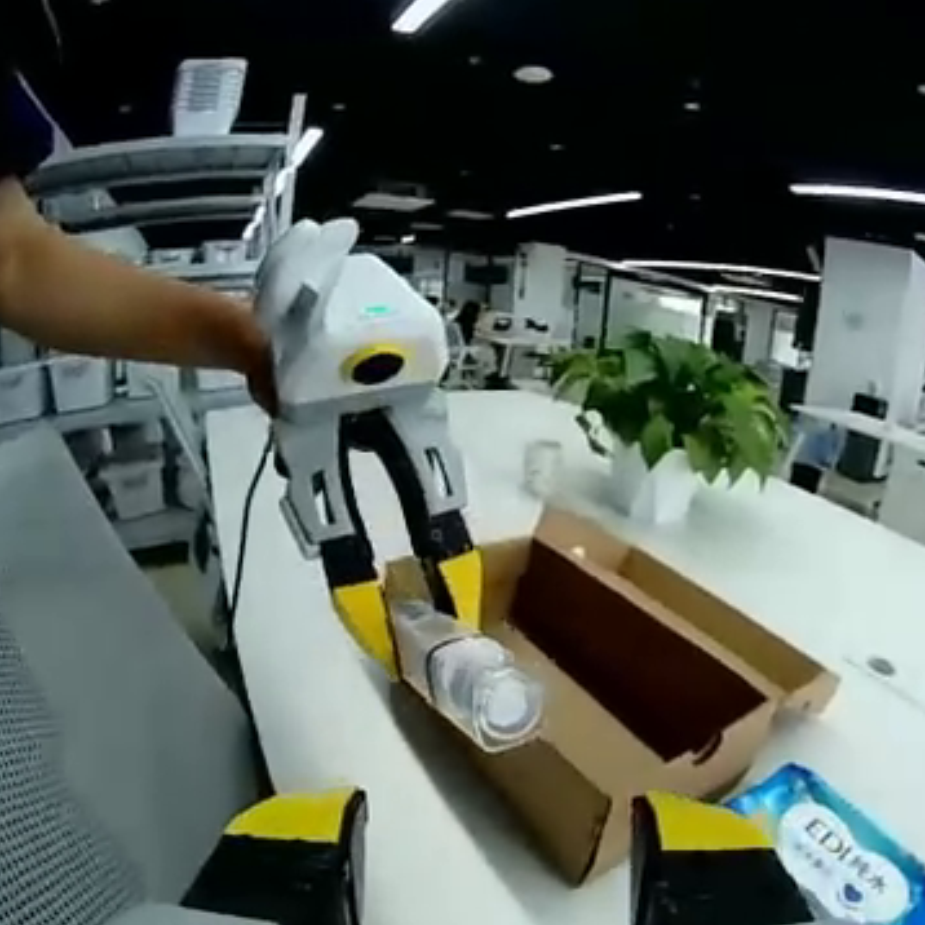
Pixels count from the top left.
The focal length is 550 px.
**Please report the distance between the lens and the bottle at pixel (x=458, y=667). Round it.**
Somewhere near 19 centimeters.

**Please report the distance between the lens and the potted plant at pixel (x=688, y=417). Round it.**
Somewhere near 74 centimeters.

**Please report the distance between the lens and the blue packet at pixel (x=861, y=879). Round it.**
Somewhere near 23 centimeters.

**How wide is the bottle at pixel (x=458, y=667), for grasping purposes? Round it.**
Roughly 3 centimeters.

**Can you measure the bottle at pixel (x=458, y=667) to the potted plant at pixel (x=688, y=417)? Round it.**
Just about 67 centimeters.

